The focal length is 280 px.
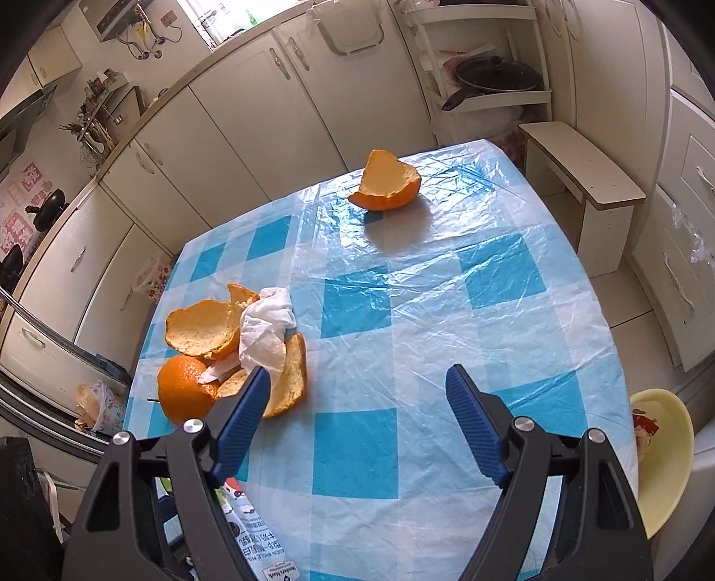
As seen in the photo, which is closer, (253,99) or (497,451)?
(497,451)

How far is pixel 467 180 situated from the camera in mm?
238

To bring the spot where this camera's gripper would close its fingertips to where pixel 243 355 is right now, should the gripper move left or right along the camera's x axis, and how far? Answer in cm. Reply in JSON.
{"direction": "left", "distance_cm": 7.5}

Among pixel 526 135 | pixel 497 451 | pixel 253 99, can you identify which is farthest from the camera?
pixel 253 99

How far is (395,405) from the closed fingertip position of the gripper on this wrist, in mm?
44

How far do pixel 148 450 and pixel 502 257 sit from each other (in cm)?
22.7

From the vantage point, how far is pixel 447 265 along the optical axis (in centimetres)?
19.6

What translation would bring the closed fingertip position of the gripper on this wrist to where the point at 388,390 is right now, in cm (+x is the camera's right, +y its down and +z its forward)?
(1.8, 2.0, 3.5)

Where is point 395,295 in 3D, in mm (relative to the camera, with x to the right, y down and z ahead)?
(28, -3, 200)

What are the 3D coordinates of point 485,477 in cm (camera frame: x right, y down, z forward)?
(6.7, 9.4, 11.1)

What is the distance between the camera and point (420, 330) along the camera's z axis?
0.582 feet

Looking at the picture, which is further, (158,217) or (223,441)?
(158,217)

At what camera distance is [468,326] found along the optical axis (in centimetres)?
16.6

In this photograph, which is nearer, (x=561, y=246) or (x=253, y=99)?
(x=561, y=246)

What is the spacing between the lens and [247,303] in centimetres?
21.9

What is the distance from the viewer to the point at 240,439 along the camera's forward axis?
0.262 ft

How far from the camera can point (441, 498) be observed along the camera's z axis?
0.374 ft

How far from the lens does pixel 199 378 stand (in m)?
0.188

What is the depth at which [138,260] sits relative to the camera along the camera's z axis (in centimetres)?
108.0

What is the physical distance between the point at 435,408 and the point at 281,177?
1.102 metres

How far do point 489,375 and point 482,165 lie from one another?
21.6 centimetres

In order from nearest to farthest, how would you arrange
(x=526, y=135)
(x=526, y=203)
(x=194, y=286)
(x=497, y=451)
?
(x=497, y=451), (x=526, y=203), (x=194, y=286), (x=526, y=135)

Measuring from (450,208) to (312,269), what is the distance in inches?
5.39

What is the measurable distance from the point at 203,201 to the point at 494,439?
4.449 ft

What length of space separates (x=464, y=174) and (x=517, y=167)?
0.661 m

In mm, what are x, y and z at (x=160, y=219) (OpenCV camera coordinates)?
(-1013, -411, 1103)

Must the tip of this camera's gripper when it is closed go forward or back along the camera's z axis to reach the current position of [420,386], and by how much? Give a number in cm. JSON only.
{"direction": "forward", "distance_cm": 2.8}
